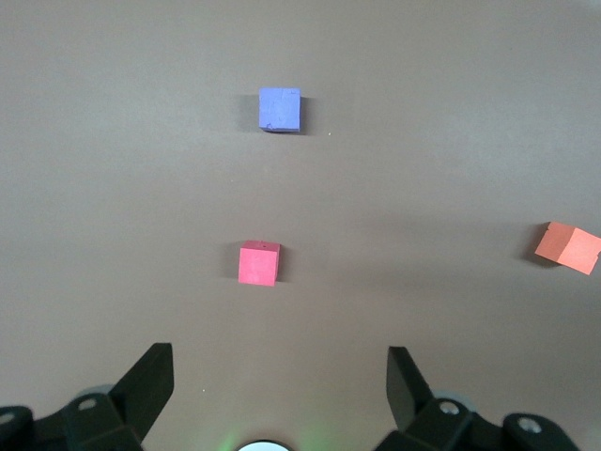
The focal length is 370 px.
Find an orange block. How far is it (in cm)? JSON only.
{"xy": [568, 248], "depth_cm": 58.0}
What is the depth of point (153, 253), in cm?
65.1
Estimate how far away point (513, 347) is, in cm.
67.8
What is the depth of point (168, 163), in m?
0.622
